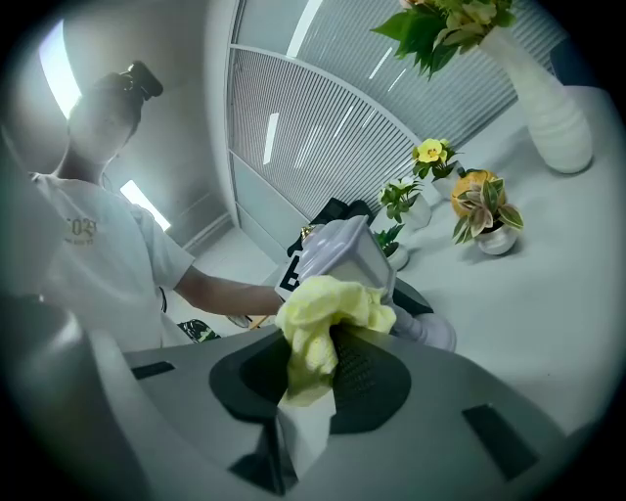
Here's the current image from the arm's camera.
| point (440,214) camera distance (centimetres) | 28.5 |
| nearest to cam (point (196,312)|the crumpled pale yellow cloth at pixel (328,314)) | crumpled pale yellow cloth at pixel (328,314) |
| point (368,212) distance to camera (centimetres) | 85.9 |
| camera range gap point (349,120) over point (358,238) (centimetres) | 53.8 |
